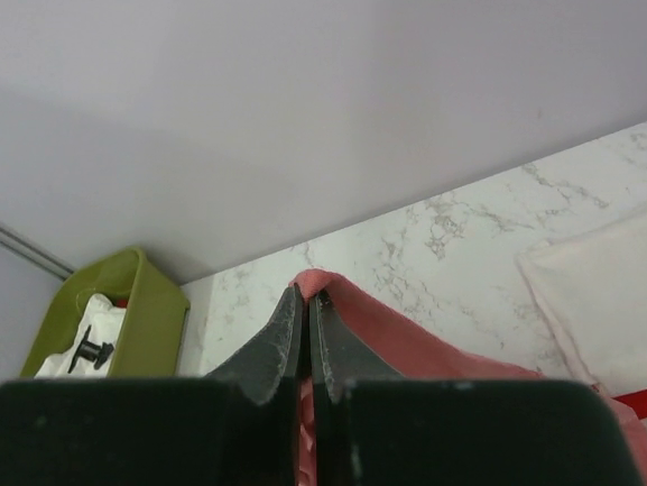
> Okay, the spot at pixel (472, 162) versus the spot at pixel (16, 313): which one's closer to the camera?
The spot at pixel (472, 162), by the look of it.
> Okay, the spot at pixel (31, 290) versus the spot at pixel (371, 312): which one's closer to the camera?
The spot at pixel (371, 312), by the look of it.
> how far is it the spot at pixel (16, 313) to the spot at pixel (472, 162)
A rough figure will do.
~0.92 metres
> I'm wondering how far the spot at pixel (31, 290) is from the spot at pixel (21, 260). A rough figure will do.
It's about 0.06 metres.
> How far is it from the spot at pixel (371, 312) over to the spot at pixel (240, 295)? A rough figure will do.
Straight line: 0.77 metres.
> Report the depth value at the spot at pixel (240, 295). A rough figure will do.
It's 0.89 metres away.
